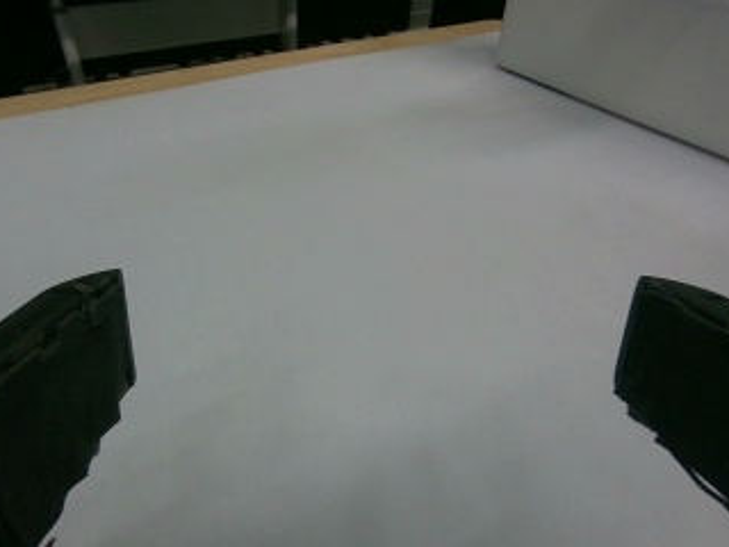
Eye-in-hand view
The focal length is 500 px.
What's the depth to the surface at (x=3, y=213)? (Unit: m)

About 0.255 metres.

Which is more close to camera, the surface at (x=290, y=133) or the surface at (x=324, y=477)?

The surface at (x=324, y=477).

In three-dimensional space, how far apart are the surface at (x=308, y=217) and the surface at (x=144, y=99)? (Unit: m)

About 0.211 metres.

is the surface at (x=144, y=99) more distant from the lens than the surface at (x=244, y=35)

No.

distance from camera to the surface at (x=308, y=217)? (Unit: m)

About 0.276 metres.

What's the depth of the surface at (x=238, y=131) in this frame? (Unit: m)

About 0.351 metres.

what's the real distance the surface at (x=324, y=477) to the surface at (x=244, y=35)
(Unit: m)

About 1.890 metres.

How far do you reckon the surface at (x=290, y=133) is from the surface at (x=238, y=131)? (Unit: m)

About 0.038 metres.

